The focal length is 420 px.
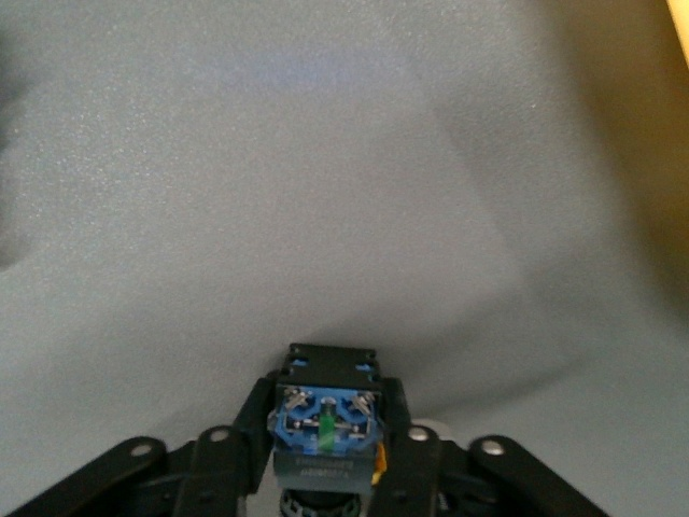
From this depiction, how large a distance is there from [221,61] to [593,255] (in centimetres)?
14.3

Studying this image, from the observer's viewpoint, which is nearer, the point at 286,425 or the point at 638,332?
the point at 286,425

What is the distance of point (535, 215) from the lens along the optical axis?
5.71 inches

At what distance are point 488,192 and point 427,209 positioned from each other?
0.84 inches

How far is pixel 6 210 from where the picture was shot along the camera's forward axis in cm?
14.0

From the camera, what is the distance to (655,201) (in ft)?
0.471

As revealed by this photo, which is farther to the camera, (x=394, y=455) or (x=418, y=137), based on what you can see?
(x=418, y=137)

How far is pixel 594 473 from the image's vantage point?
174 millimetres

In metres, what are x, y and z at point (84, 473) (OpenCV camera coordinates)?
(-0.063, 0.051, 0.100)

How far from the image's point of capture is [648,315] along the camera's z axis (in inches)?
6.13

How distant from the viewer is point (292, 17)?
12.8 cm

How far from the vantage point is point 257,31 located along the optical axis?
0.128m

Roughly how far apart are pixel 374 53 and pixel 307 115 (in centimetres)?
2.9

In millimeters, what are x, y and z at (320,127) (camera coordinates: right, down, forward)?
(-9, -43, 136)

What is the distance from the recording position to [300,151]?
0.138 metres

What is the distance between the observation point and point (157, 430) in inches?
6.41

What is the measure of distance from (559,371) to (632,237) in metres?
0.056

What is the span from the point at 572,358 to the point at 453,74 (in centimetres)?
11.4

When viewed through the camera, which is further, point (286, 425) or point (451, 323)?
point (451, 323)

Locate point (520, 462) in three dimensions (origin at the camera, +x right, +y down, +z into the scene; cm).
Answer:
(4.2, 5.0, 10.1)

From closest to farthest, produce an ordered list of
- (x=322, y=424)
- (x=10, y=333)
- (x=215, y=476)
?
1. (x=215, y=476)
2. (x=322, y=424)
3. (x=10, y=333)

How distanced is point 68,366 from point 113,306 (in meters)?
0.031

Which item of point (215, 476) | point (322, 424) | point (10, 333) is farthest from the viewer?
point (10, 333)
